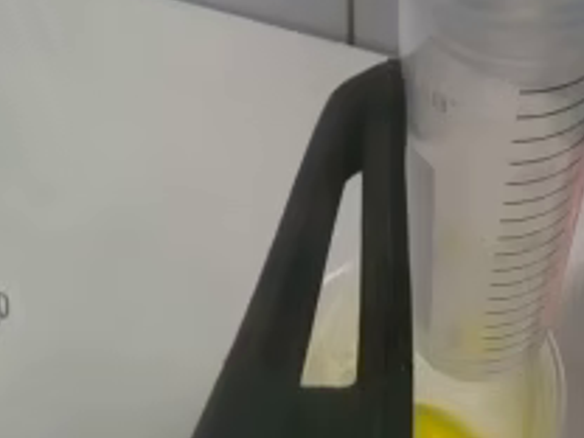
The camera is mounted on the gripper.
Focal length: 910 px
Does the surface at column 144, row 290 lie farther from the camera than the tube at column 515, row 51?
Yes
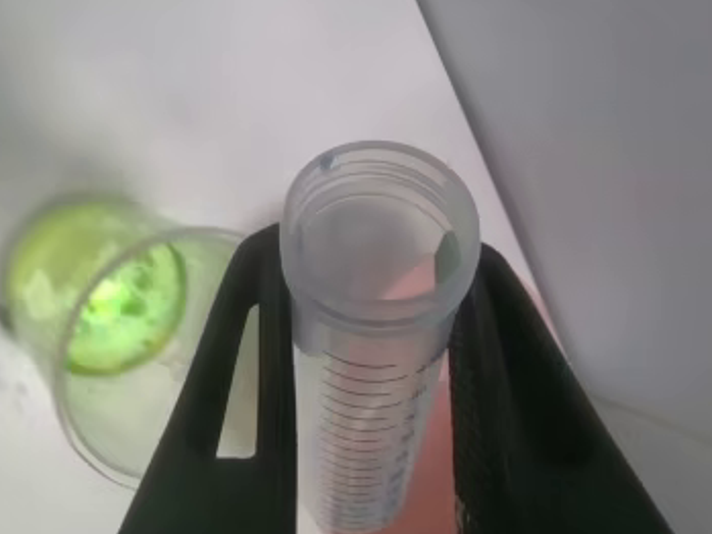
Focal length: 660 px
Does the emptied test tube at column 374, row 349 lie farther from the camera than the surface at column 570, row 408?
Yes
